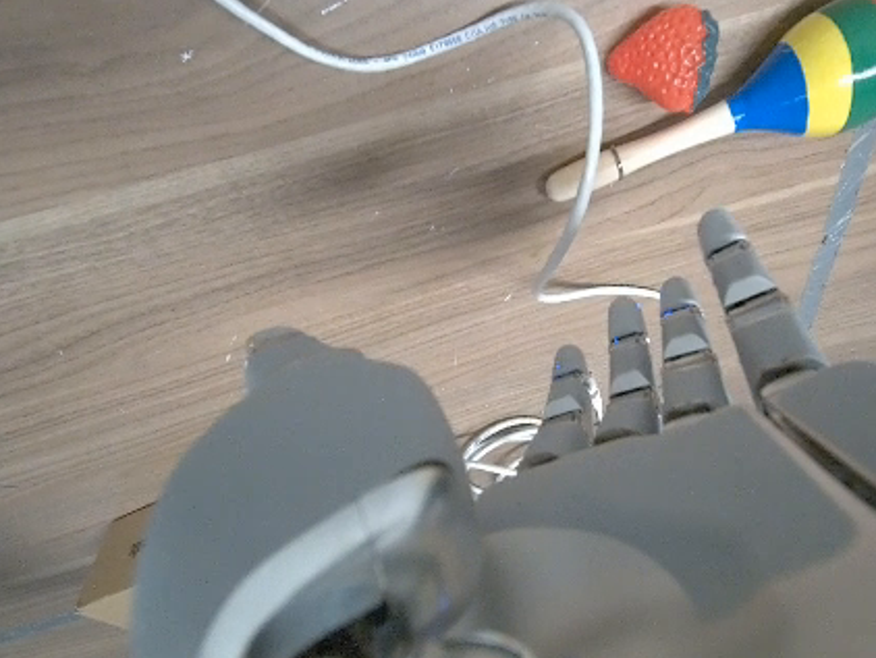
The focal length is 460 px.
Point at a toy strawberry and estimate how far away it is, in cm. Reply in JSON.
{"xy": [663, 52], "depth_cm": 21.5}
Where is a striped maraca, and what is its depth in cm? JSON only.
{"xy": [800, 79], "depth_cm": 22.2}
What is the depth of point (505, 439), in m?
0.414
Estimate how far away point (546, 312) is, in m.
0.342
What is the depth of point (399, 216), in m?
0.275
